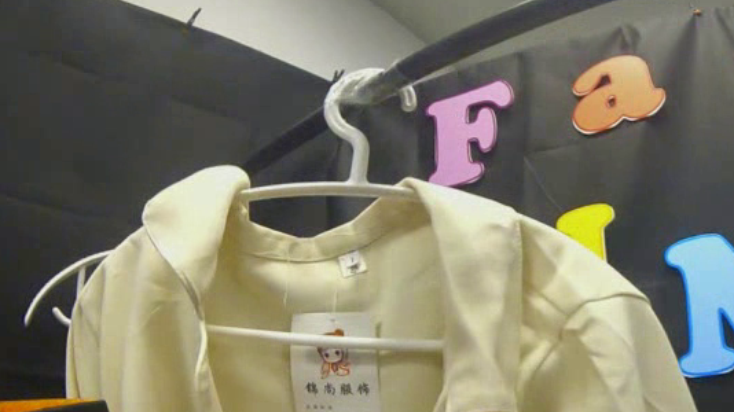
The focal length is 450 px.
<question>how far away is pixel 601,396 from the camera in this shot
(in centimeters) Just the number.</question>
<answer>18.6</answer>
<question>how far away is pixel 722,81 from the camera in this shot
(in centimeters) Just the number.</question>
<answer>67.6</answer>
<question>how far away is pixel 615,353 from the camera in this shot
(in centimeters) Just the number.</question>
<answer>19.3</answer>
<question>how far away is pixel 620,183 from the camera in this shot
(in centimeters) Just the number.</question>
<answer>77.8</answer>
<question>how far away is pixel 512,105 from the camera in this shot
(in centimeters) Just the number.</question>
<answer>108.7</answer>
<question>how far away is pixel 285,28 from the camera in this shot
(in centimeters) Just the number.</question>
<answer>202.2</answer>
